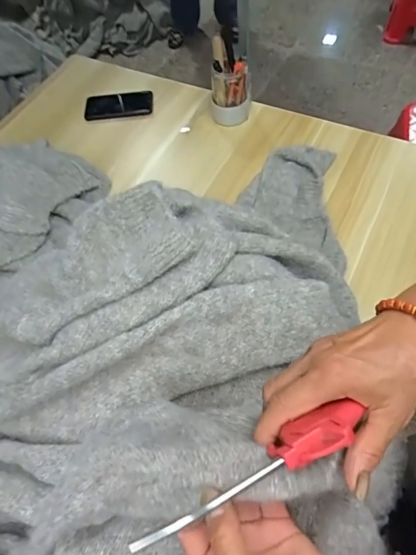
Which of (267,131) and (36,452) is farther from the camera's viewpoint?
(267,131)

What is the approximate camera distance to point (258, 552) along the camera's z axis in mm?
277

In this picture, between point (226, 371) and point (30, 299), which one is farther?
point (30, 299)

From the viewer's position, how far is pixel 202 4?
7.266 ft

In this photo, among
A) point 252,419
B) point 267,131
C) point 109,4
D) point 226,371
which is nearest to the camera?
point 252,419

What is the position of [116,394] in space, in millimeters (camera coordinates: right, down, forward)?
(-105, 134, 462)

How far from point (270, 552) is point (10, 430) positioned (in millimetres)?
356

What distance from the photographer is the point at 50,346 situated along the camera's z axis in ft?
1.559

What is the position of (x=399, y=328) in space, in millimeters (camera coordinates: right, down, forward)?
(137, 36, 287)

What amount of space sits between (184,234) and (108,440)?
0.230m

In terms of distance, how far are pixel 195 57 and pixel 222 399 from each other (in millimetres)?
2048

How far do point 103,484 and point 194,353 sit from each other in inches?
7.18

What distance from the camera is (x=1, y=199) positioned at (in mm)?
611

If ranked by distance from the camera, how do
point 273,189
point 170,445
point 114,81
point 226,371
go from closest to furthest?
1. point 170,445
2. point 226,371
3. point 273,189
4. point 114,81

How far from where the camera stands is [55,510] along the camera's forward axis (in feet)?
1.050

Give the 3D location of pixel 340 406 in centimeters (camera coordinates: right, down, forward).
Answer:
(9.0, 8.8, 27.4)

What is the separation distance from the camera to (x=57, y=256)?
1.843ft

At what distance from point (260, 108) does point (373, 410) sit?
744 mm

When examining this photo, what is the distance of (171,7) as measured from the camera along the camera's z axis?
217.7 centimetres

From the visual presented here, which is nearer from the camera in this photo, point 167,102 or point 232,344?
point 232,344

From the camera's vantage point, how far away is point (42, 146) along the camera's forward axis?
727 mm

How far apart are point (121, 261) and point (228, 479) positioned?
0.913 ft

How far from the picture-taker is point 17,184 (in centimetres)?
64.1
